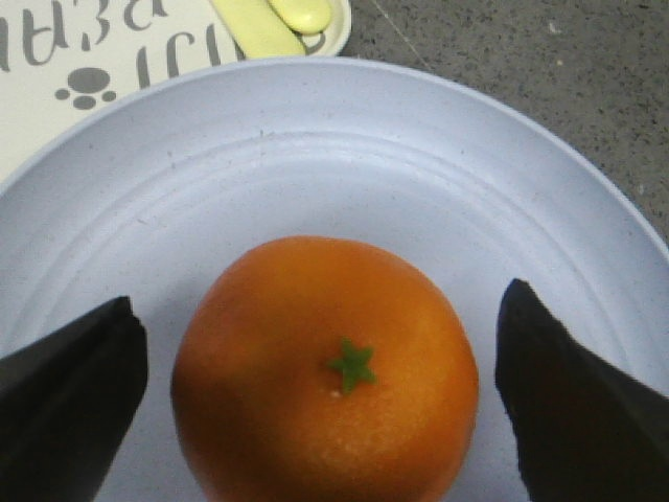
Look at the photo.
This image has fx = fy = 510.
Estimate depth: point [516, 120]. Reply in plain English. Somewhere near 18 centimetres.
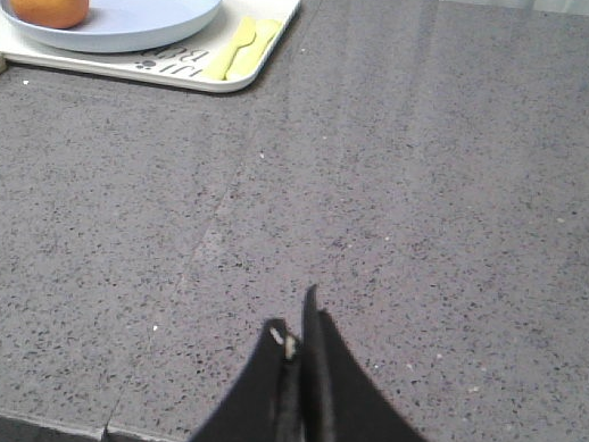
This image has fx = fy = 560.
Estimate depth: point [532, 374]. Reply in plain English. Somewhere near 29 centimetres.
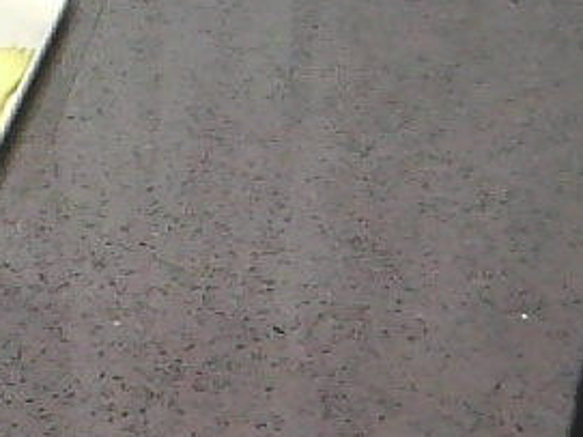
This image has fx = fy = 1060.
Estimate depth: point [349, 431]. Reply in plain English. Somewhere near 41 centimetres.
